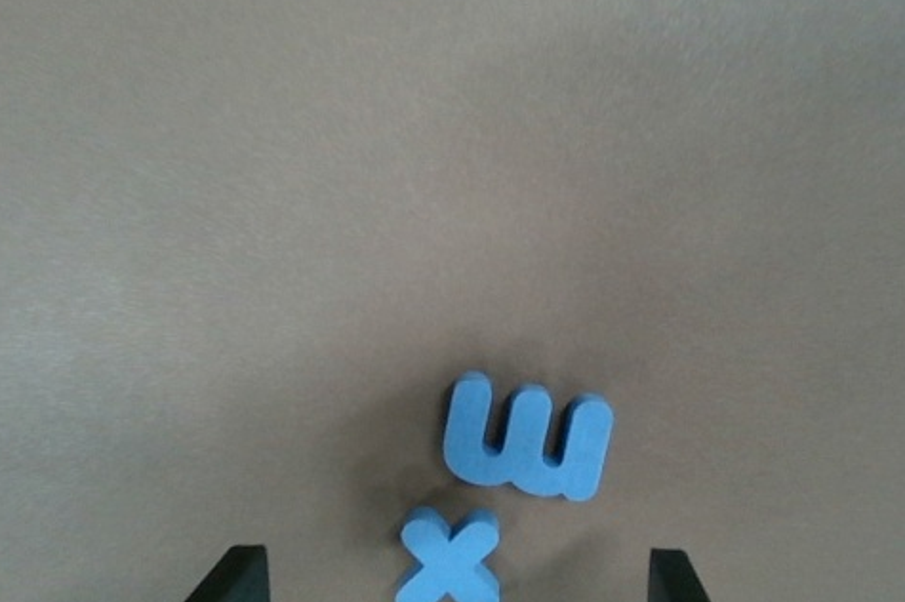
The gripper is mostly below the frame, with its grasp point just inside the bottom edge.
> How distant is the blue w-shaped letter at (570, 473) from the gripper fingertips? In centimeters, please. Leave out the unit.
4
